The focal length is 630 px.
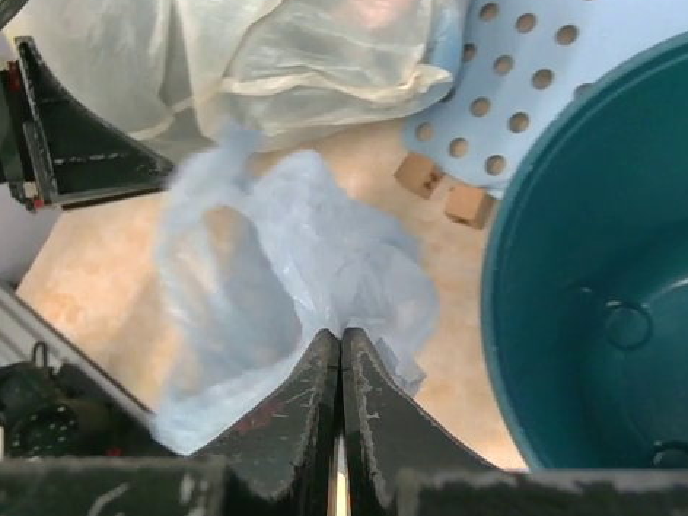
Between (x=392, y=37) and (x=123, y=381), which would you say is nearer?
(x=392, y=37)

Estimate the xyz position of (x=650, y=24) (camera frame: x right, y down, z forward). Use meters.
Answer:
(0.252, -0.192, 0.506)

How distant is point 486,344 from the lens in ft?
0.873

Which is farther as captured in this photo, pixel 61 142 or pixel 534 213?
pixel 61 142

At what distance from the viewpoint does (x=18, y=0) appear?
1.313ft

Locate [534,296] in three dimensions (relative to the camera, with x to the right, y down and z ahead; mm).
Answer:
(103, 21, 340)

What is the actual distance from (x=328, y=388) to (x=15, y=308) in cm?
80.8

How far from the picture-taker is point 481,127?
1.904 feet

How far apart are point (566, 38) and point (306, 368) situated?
1.717ft

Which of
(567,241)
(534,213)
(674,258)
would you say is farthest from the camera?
(674,258)

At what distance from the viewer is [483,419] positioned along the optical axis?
0.526 meters

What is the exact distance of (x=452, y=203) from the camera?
56.1 cm

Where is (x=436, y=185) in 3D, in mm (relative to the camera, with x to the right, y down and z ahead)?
(88, -69, 599)

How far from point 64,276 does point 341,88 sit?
463 mm

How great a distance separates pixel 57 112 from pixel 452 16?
0.288 meters

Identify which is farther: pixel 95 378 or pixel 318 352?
pixel 95 378

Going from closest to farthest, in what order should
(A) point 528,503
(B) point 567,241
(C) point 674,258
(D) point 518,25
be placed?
(A) point 528,503
(B) point 567,241
(C) point 674,258
(D) point 518,25

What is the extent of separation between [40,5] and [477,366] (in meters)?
0.498

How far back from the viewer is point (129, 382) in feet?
2.280

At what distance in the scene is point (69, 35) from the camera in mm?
558

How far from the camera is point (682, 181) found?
36.9cm

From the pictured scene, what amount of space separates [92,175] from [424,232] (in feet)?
1.018

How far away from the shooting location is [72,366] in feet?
2.374
